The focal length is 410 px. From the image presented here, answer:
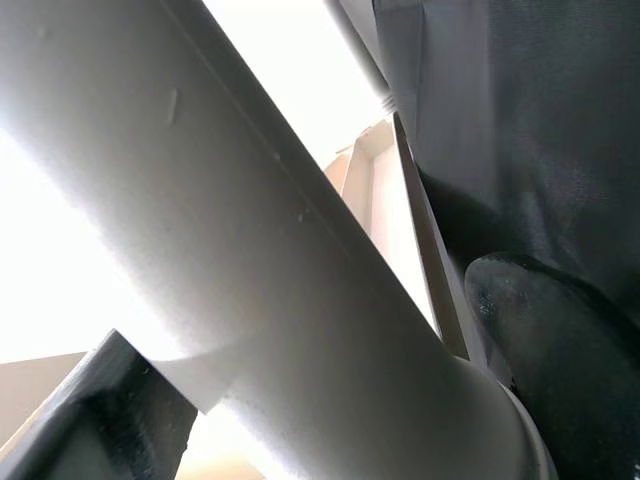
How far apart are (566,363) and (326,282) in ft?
0.143

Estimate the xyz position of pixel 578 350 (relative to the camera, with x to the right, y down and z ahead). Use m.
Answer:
(0.043, 0.019, 0.065)

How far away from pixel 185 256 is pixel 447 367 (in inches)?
1.76

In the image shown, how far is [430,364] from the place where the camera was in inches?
2.47

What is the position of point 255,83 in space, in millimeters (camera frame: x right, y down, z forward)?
(-10, -24, 65)

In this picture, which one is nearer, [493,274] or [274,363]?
[274,363]

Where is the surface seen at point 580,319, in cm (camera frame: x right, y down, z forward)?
(4.3, 1.4, 6.5)

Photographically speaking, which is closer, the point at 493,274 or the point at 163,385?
the point at 163,385

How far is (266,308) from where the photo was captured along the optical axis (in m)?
0.057

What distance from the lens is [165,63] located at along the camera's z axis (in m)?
0.058

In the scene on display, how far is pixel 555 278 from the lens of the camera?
0.072 m

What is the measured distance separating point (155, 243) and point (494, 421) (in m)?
0.060

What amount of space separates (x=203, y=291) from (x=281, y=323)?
0.039 ft

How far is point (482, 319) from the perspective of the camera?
0.095m

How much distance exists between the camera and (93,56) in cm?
5.6

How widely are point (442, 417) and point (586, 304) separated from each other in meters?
0.031

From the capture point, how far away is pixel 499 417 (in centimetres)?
6.6

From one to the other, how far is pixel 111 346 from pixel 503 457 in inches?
2.55

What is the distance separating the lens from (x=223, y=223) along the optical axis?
0.057m

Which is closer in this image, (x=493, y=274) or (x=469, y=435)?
(x=469, y=435)

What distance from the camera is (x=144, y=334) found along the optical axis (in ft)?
0.200
